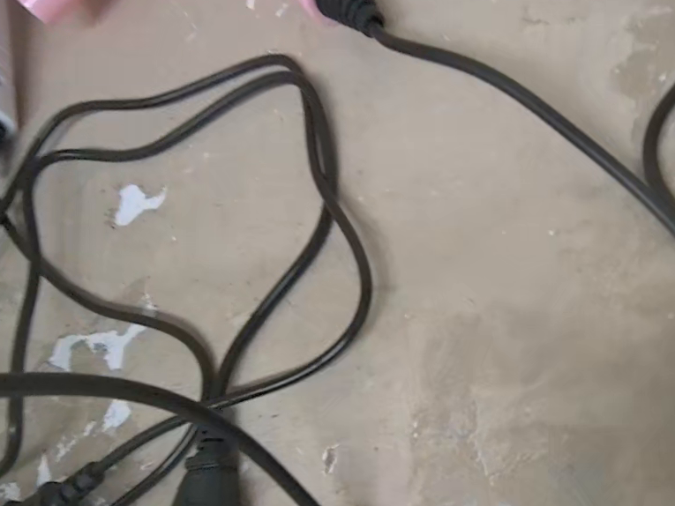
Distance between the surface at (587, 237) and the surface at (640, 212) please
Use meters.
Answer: 0.020 m
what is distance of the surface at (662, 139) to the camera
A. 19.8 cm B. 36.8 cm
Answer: A.
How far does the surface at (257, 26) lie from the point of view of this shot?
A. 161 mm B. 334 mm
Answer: B.
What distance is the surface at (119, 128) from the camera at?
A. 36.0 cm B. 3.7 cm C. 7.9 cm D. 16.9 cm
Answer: A.
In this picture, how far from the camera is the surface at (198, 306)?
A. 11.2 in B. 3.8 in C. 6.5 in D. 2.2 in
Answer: A.
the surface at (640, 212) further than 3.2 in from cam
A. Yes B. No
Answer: A.
